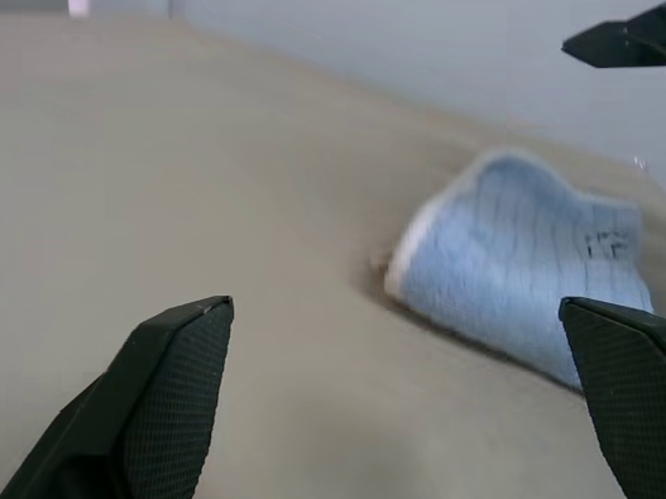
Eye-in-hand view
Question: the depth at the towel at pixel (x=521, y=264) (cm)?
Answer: approximately 22.8 centimetres

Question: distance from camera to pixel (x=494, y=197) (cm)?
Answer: approximately 26.9 centimetres

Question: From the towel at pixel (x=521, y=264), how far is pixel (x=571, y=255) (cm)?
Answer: approximately 4.3 centimetres

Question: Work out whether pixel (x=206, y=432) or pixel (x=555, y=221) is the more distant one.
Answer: pixel (x=555, y=221)

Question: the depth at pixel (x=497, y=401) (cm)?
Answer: approximately 17.7 centimetres

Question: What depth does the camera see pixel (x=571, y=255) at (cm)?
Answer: approximately 25.2 centimetres

